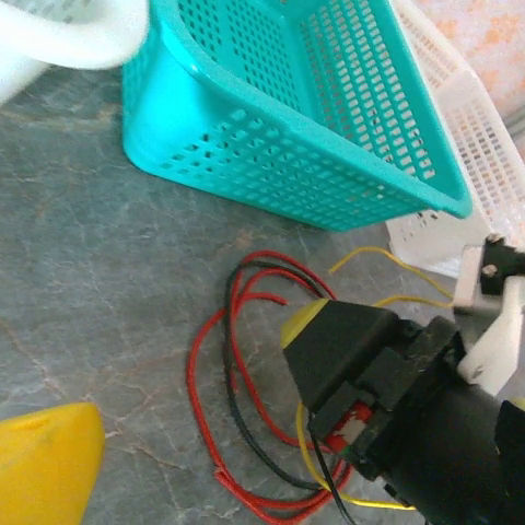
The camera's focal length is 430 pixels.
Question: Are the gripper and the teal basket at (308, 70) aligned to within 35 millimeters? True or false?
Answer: false

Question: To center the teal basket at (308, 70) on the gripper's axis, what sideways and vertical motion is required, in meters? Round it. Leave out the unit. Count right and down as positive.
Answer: 0.01, -0.06

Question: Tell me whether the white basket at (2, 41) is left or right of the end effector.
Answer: left

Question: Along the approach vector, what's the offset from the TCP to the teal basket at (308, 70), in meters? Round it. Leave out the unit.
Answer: 0.42

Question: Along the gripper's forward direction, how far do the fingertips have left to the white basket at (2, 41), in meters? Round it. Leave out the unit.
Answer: 0.05

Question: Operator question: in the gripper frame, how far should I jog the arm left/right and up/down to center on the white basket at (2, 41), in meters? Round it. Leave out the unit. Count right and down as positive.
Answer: -0.08, -0.08

